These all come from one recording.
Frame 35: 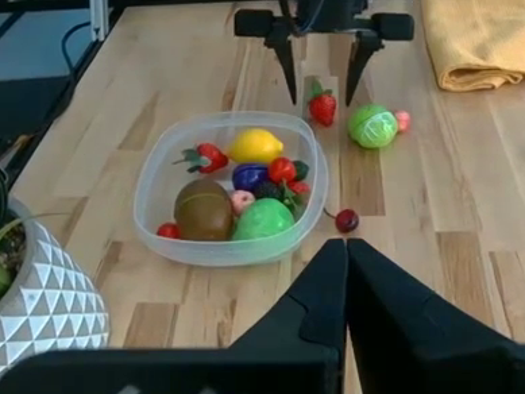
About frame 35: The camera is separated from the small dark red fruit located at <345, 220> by 39.7 cm.
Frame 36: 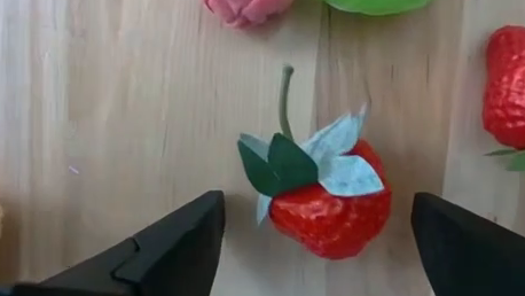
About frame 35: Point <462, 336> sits 5.8 cm from the camera.
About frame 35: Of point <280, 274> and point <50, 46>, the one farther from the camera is point <50, 46>.
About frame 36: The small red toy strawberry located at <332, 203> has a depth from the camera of 8.1 cm.
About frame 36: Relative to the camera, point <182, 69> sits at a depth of 10.5 cm.
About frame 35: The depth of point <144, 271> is 40.7 cm.
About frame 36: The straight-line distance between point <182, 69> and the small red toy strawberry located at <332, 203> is 5.6 cm.
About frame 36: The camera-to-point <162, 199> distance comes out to 10.8 cm.
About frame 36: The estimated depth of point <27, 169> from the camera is 10.6 cm.
